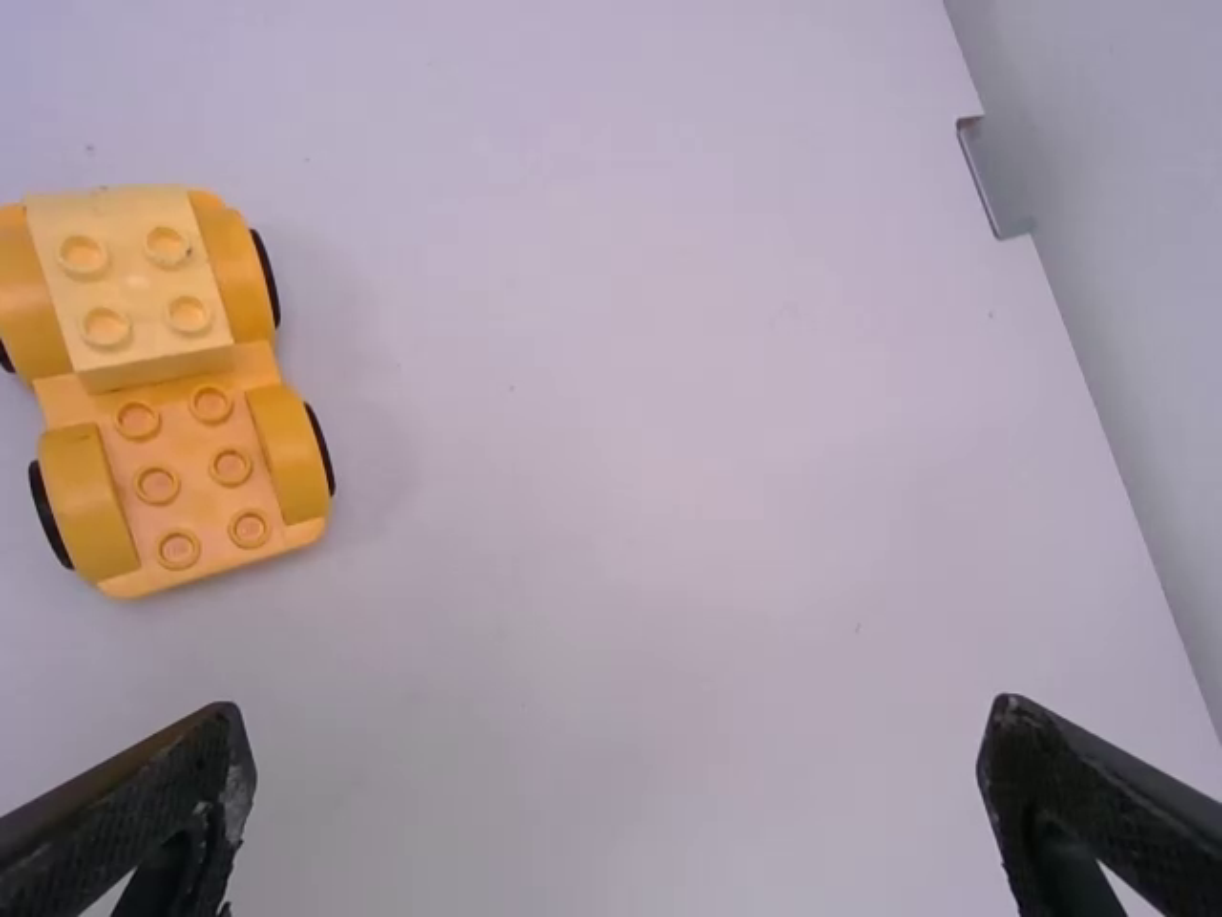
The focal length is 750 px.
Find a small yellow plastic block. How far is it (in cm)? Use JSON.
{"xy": [138, 304], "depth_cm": 16.2}
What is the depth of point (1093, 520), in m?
0.372
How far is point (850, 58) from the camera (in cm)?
34.7
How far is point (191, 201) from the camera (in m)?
0.180
